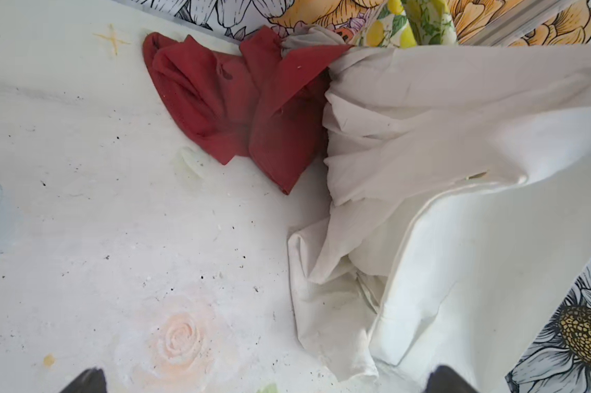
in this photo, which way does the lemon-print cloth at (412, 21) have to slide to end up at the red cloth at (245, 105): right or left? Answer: left
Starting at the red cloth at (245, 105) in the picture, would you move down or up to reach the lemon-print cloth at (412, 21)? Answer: up
